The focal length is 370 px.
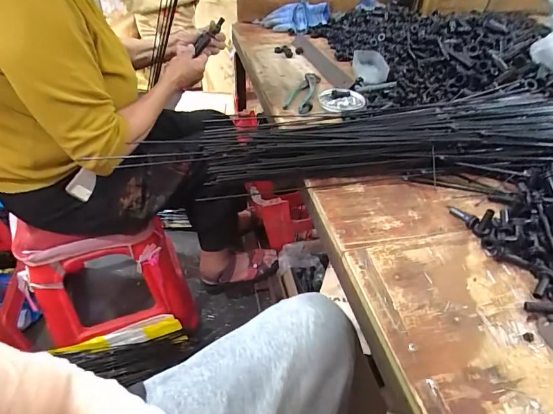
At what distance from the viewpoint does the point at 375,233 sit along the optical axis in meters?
0.481

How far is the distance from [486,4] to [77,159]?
1.263 meters

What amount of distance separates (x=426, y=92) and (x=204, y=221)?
597mm

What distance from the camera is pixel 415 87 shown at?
2.478 feet

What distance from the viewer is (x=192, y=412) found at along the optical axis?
0.395 meters

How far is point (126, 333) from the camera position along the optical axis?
1010 millimetres

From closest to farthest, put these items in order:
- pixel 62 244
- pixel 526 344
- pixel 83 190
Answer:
pixel 526 344
pixel 83 190
pixel 62 244

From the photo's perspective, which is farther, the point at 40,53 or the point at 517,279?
the point at 40,53

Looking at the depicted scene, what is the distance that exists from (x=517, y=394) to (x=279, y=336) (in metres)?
0.234

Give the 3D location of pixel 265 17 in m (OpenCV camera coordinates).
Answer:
(-0.032, -0.567, 1.102)

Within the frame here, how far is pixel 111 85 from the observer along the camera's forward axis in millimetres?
657

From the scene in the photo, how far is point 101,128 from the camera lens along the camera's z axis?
2.088 ft

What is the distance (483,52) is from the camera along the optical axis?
0.832 m

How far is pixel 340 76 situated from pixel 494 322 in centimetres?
58.8

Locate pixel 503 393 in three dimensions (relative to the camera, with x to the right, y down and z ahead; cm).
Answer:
(20.7, 17.0, 33.6)

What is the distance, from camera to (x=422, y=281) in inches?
16.72

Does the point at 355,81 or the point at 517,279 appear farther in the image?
the point at 355,81

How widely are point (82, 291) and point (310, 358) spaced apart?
1076 mm

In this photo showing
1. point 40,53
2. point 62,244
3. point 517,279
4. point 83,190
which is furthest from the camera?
point 62,244

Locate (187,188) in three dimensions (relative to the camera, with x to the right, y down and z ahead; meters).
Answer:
(-0.195, -0.042, 0.810)

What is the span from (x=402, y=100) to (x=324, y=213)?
355 mm

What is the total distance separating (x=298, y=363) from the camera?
410 millimetres

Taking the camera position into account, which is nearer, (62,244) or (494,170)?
(494,170)
